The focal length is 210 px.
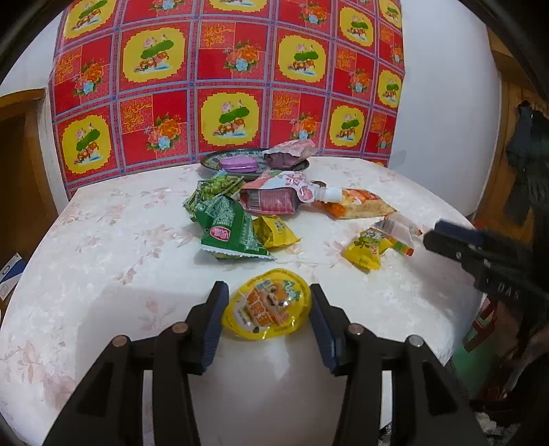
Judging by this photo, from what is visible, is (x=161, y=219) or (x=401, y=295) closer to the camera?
(x=401, y=295)

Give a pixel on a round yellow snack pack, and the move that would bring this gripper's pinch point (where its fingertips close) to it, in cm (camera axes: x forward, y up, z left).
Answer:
[268, 304], offset (-2.7, -0.1, -0.1)

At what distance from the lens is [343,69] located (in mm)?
353

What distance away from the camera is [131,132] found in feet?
0.964

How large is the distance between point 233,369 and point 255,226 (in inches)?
4.24

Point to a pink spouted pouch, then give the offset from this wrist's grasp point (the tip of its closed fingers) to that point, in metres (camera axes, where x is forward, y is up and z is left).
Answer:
(275, 196), offset (0.061, 0.069, -0.009)

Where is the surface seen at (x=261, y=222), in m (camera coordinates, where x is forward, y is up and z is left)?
(0.169, 0.009, 0.003)

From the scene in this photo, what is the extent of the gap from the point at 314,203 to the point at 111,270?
0.218 m

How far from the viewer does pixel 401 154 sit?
22.86 inches

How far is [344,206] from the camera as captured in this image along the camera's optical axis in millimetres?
205

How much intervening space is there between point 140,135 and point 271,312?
1.241 ft

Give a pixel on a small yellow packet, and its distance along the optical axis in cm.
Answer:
(275, 232), 16.2 cm

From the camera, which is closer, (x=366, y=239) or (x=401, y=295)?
(x=401, y=295)

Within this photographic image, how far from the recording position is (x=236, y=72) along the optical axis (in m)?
0.303

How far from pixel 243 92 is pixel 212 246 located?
1.123 ft

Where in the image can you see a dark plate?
(209,161)

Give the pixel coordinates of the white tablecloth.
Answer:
(103,240)

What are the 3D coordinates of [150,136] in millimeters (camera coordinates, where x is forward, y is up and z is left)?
(314, 178, 212)

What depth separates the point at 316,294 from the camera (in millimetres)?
104

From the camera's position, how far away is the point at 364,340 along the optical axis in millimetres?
67

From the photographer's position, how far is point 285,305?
0.103m

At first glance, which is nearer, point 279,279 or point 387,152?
point 279,279

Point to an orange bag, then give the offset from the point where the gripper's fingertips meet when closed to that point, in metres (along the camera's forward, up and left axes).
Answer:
[360,202], offset (0.080, 0.068, -0.104)
